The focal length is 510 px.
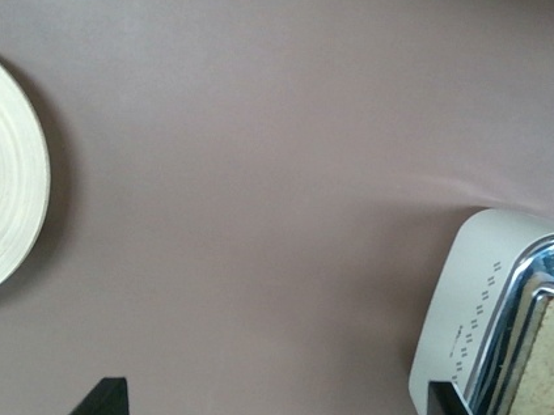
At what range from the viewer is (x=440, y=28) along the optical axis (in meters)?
0.529

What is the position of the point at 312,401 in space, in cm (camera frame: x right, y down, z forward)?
(4.2, 22.6, 58.8)

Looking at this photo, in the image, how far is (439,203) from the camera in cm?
55.2

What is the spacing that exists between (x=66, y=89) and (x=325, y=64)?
0.279 metres

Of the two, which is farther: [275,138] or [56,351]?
[56,351]

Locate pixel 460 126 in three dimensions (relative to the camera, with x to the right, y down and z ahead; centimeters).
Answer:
(20.1, -8.9, 54.1)

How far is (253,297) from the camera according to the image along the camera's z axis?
0.575m

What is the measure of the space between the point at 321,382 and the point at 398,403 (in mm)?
95

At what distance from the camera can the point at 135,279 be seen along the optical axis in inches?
22.83

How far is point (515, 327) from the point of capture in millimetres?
389

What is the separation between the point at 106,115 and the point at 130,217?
0.371ft

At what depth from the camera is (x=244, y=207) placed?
56.3 cm

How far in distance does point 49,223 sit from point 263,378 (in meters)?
0.297

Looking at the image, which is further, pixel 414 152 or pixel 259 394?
pixel 259 394

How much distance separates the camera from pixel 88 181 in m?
0.569

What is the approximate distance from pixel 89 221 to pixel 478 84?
17.80 inches

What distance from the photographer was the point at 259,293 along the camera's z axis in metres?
0.574

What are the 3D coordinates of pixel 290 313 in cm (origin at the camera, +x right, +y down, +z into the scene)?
(1.6, 12.0, 57.6)

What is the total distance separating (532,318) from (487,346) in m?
0.041

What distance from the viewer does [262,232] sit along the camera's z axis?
56.6cm

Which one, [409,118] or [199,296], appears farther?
[199,296]
